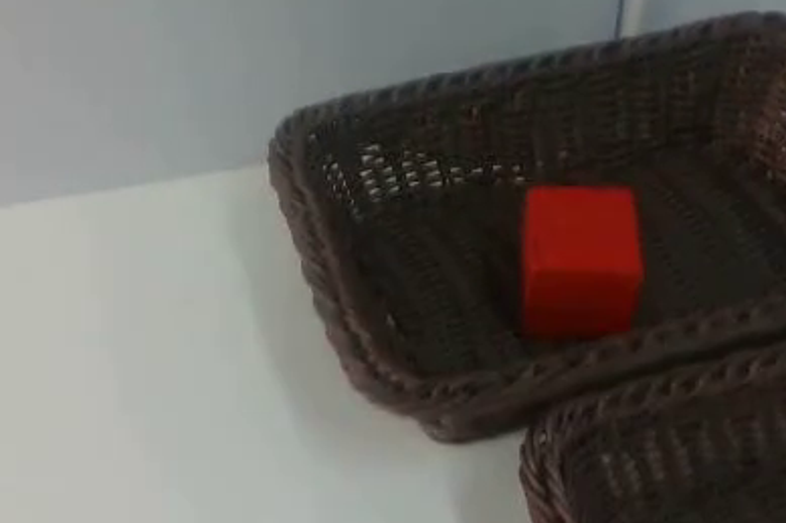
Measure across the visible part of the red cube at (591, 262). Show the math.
Physical span ~ 5.0 cm
Endpoints: (524, 262), (641, 262)
Apparent span = 641 - 524 = 117 px
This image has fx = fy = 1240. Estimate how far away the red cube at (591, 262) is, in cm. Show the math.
Depth = focal length * physical span / apparent span = 1240 * 5.0 / 117 = 53.0 cm
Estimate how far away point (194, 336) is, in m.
0.588
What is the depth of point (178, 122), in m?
0.630
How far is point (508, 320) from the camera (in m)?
0.576
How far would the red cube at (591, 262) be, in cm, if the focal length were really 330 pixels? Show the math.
Depth = focal length * physical span / apparent span = 330 * 5.0 / 117 = 14.1 cm
